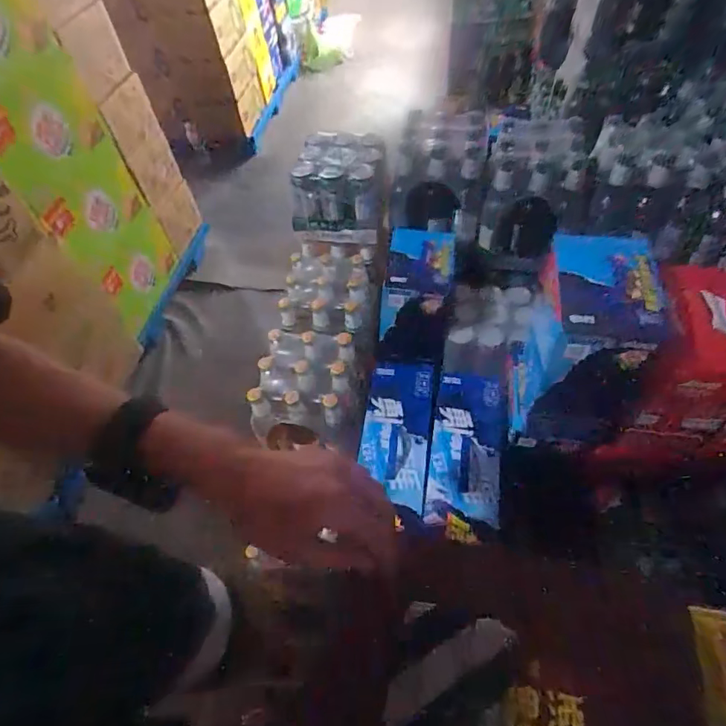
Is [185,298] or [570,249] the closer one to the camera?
[570,249]

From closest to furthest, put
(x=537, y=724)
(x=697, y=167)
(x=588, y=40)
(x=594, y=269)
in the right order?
1. (x=537, y=724)
2. (x=594, y=269)
3. (x=697, y=167)
4. (x=588, y=40)

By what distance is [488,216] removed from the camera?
42.04 inches

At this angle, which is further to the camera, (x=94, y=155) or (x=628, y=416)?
(x=94, y=155)

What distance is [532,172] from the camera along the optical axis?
1.010 m

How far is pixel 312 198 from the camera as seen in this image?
1089 mm

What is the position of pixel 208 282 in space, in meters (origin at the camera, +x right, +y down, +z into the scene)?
(-0.712, -0.372, 2.222)

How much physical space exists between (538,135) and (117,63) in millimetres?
1610

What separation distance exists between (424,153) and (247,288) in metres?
1.338

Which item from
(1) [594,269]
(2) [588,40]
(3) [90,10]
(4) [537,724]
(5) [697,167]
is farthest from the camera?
(3) [90,10]

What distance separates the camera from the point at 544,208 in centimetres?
103.2

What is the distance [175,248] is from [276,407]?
153.9 centimetres

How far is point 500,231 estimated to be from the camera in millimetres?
1080

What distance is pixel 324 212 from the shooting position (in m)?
1.107

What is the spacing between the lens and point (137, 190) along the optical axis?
1911 mm

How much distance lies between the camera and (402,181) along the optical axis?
1046 mm

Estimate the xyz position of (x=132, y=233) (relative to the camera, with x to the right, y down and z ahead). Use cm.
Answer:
(-85.9, -48.4, 179.8)

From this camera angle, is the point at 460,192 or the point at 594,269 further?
the point at 460,192

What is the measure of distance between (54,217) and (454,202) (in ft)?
4.031

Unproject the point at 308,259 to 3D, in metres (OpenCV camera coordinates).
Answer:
(-0.130, -0.245, 1.147)

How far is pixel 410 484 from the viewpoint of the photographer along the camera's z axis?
850 mm

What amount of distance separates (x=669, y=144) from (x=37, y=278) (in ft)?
6.269

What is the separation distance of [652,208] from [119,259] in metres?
1.704
